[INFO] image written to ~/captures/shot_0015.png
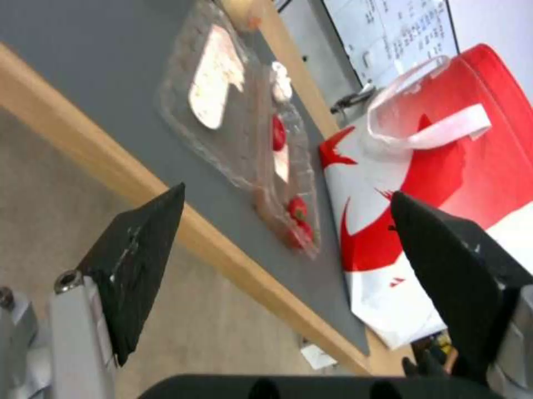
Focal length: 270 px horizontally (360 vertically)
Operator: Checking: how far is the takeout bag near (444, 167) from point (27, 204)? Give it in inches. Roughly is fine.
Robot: 37 inches.
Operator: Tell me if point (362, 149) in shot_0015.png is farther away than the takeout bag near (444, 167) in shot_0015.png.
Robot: Yes.
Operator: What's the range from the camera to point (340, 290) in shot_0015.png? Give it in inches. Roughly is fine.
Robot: 16 inches.
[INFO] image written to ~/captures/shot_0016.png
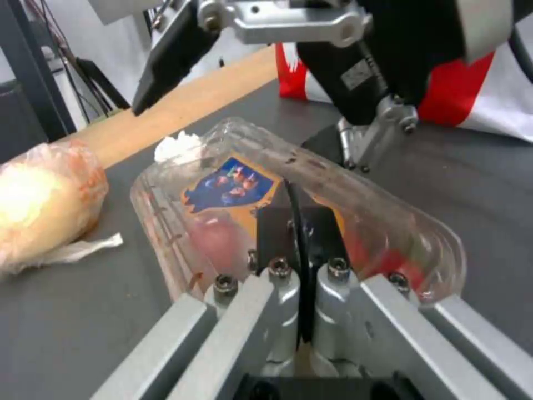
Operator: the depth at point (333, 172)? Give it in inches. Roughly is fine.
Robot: 9 inches.
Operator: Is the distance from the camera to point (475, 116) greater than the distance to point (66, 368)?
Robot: Yes.
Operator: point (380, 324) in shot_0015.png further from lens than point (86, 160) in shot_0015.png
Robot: Yes.
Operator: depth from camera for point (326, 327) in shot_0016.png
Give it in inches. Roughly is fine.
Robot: 4 inches.
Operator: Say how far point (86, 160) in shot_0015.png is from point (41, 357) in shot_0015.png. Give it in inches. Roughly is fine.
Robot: 4 inches.
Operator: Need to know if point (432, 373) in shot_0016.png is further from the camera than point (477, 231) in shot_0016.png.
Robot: No.
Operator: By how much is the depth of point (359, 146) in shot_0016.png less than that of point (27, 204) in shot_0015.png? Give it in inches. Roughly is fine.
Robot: 22 inches.
